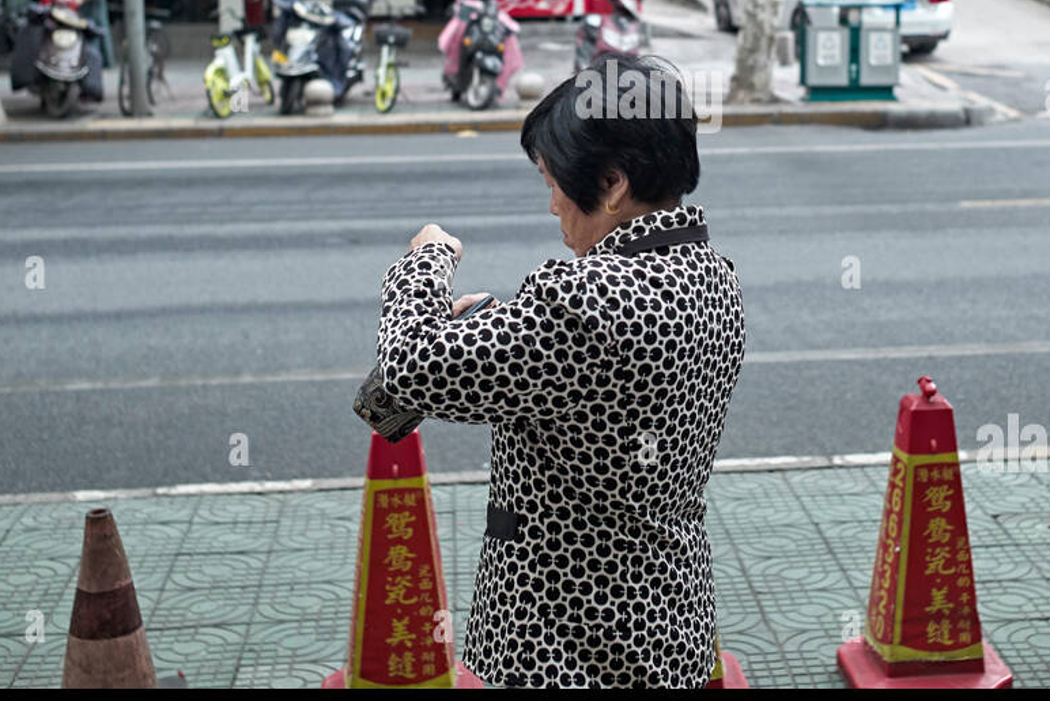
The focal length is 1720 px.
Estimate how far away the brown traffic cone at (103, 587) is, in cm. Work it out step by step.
Opposite edges: (106, 507), (106, 689)
Actual span: about 39.3 cm
Apparent span = 689 - 507 = 182 px
Depth = focal length * actual span / apparent span = 1720 * 39.3 / 182 = 371.4 cm
